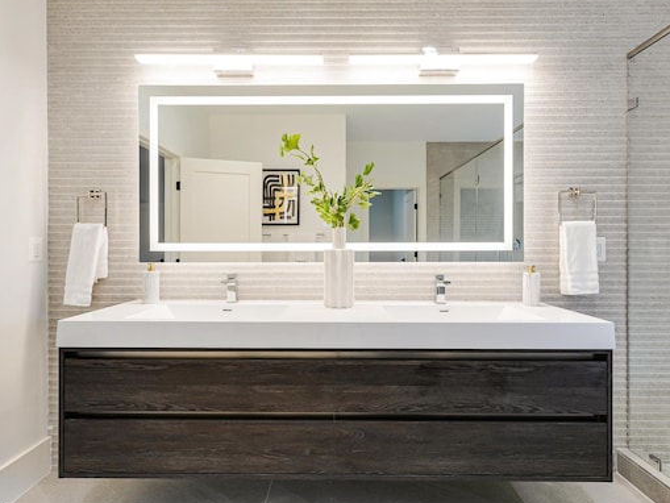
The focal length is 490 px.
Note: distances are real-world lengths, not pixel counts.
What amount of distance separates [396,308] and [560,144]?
1058 millimetres

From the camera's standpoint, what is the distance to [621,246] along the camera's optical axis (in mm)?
2201

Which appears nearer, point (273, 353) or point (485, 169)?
point (273, 353)

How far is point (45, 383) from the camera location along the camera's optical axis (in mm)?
2216

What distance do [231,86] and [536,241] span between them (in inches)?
61.3

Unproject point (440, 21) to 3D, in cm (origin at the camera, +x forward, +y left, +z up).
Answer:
(220, -47, 103)

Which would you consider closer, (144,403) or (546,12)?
(144,403)

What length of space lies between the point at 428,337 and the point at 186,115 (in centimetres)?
149

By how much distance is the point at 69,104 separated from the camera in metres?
2.22

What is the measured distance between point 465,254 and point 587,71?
0.98 meters

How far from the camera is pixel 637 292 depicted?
2.17 meters

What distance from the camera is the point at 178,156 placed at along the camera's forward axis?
225cm

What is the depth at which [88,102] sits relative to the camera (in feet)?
7.29

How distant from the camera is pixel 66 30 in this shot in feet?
7.25

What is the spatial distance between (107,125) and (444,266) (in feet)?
5.44

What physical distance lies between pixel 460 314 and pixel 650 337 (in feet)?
2.85

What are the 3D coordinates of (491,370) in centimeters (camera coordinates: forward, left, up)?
(161, -52, -39)

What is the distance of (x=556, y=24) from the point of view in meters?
2.20

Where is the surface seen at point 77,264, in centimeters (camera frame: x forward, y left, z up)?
(209, 110, -5)

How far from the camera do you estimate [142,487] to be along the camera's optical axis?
2058 millimetres
